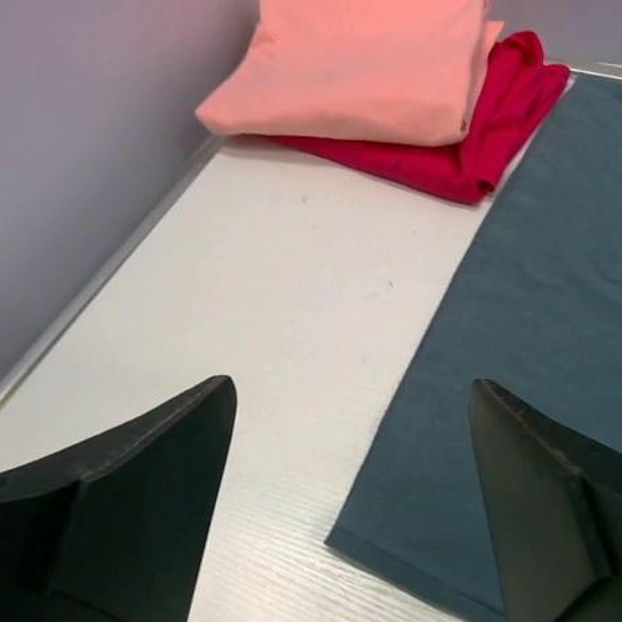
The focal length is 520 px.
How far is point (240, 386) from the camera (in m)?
0.33
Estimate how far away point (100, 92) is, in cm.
40.0
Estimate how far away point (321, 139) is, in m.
0.44
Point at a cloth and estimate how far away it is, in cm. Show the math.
Position in the image: (366, 70)
Edge pixels: (234, 72), (485, 72)
Apparent size = 485 - 234 = 251 px
Physical size ≈ 22.6 cm
Distance from the camera = focal length * physical size / apparent size = 520 * 22.6 / 251 = 46.8 cm
